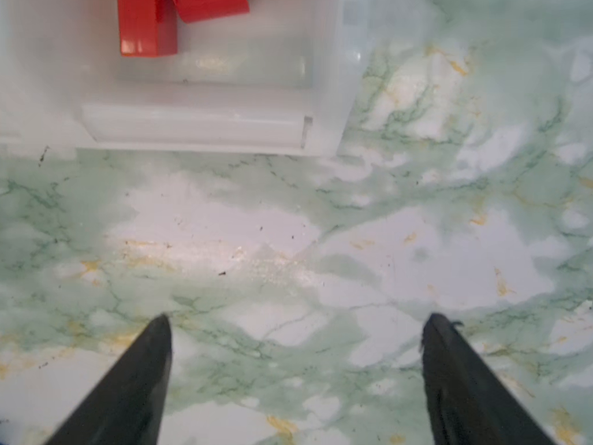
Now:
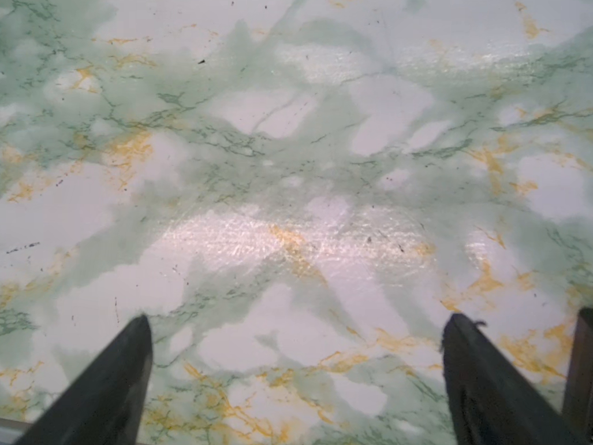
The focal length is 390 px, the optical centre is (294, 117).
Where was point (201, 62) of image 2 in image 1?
[222, 273]
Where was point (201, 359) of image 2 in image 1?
out of view
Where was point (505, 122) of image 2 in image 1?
hidden
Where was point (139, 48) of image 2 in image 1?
[157, 251]
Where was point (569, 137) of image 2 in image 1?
[514, 366]
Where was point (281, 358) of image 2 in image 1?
out of view
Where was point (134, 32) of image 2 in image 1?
[154, 236]
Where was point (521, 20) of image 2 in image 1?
[496, 282]
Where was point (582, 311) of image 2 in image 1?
out of view
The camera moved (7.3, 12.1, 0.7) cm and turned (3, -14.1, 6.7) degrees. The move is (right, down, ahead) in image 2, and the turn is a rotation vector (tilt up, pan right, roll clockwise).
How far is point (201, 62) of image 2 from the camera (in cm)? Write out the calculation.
In image 1: (222, 273)
Lens distortion: small, but non-square pixels can throw off triangulation
Estimated depth ≈ 20.6 cm
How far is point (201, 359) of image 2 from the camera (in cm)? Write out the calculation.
In image 1: out of view, so can't triangulate
Estimated depth ≈ 23.0 cm
